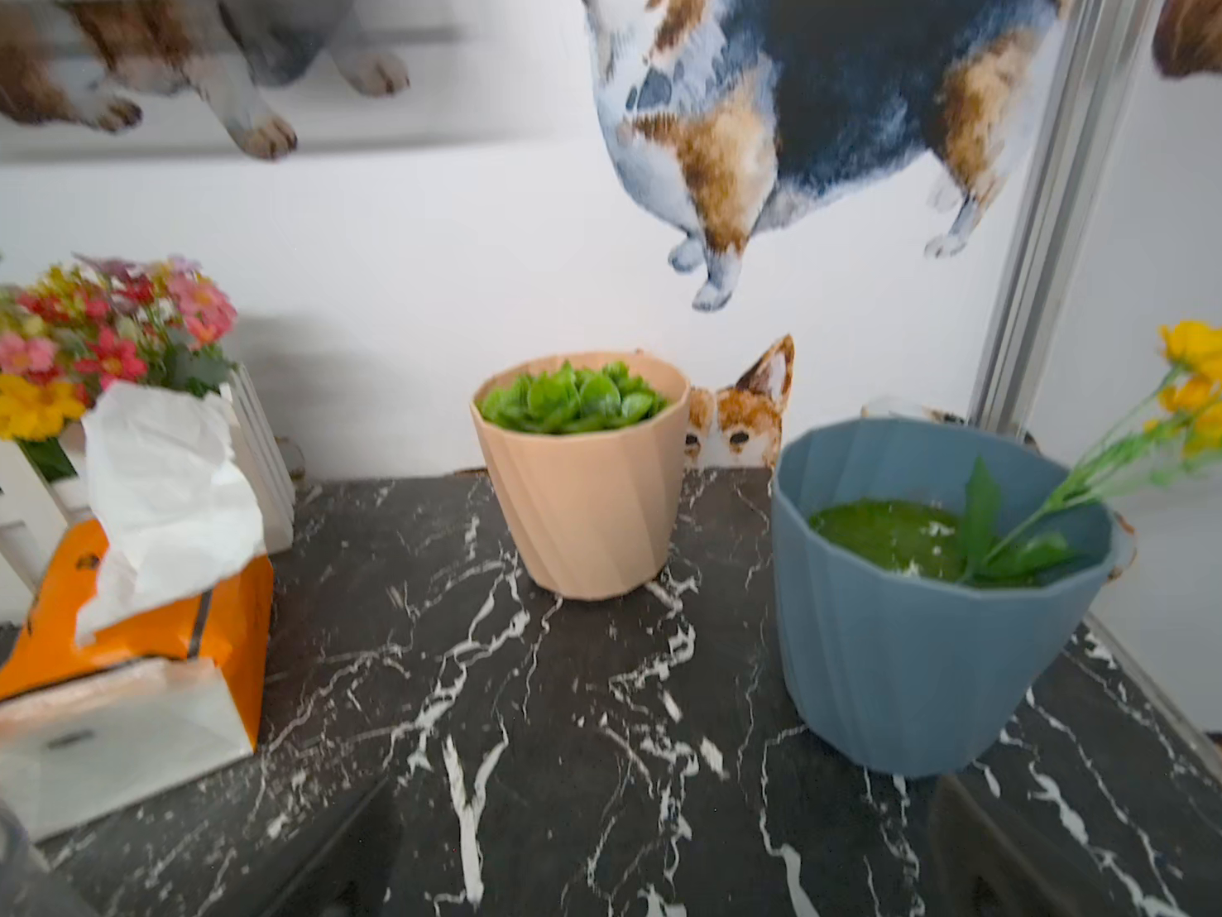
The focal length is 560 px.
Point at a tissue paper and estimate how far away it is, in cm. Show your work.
Pixel: (174, 506)
Edge pixels: (94, 513), (262, 519)
Apparent span = sqrt((262 - 94)**2 + (519 - 513)**2) = 168 px
True span ~ 8.8 cm
Depth = focal length * true span / apparent span = 560 * 8.8 / 168 = 29.3 cm
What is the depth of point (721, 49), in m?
0.404
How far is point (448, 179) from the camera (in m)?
0.442
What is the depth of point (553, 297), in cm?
48.5
